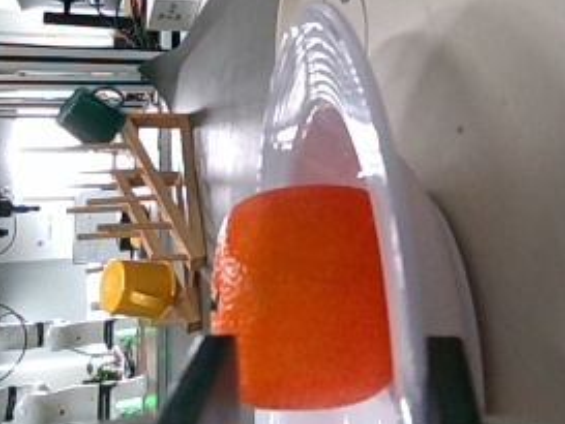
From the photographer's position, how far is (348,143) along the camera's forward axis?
0.259m

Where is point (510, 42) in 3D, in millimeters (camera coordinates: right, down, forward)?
(55, -40, 185)

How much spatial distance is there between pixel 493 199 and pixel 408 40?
0.076m

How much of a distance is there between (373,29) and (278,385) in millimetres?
143

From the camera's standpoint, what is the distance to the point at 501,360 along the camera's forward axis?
19.6 cm

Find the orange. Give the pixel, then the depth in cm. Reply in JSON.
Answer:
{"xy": [307, 294], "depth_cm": 19.9}

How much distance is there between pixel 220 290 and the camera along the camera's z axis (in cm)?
21.3

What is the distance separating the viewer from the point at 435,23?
23.0 centimetres

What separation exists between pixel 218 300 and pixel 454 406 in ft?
0.306

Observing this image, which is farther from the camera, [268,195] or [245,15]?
[245,15]

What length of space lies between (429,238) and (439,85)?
0.053m

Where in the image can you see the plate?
[315,83]

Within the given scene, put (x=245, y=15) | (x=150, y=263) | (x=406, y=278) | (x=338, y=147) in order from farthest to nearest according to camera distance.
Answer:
(x=150, y=263)
(x=245, y=15)
(x=338, y=147)
(x=406, y=278)

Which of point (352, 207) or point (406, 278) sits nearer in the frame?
point (406, 278)

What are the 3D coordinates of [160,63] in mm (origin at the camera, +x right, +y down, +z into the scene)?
(-214, -265, 1421)

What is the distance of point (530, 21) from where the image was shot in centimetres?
17.5

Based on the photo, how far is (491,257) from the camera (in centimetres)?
19.9

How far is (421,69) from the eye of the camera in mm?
243

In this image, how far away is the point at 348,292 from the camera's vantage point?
0.199 metres
